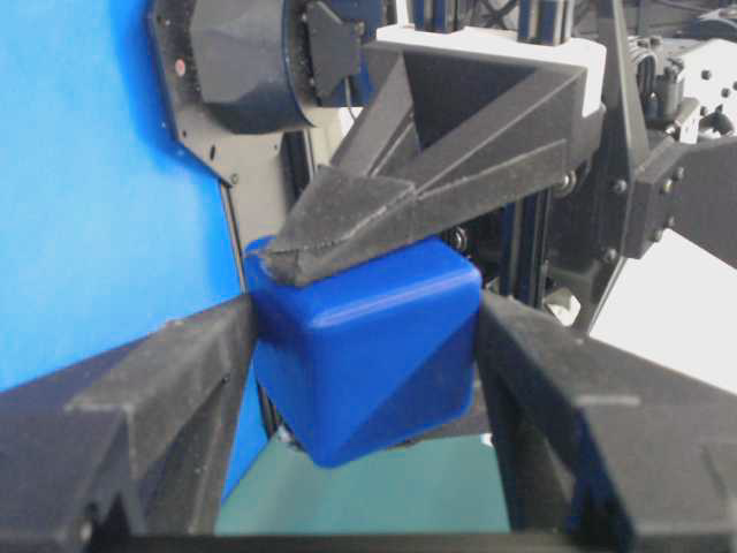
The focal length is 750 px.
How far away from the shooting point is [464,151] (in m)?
0.151

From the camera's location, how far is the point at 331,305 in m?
0.133

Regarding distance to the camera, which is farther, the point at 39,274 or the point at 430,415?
the point at 39,274

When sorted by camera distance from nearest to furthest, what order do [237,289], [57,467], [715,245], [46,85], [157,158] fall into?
[57,467]
[715,245]
[46,85]
[157,158]
[237,289]

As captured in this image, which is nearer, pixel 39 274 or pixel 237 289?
pixel 39 274

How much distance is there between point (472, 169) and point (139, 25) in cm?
41.6

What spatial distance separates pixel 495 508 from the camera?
64.4cm

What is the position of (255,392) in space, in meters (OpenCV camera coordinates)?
(-0.099, 0.097, 0.684)

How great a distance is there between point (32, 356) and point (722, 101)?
1.274 feet

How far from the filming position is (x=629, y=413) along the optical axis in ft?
0.288

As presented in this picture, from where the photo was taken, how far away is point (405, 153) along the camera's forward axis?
17.7cm

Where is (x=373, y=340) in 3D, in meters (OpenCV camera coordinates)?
(0.002, 0.010, 0.136)

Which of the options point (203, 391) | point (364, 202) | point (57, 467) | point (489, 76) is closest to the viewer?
point (57, 467)

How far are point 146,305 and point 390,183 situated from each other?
1.386 feet

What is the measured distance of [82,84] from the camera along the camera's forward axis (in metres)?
0.456

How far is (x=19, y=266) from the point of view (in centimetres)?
42.3

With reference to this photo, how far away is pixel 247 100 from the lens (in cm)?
54.2

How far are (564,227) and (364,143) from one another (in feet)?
0.269

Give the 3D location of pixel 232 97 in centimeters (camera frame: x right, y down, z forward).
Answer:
(-9.5, -13.7, 54.2)

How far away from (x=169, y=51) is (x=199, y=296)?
189 mm

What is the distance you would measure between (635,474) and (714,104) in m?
0.287

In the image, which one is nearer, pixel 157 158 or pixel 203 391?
pixel 203 391

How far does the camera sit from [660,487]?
0.255 ft
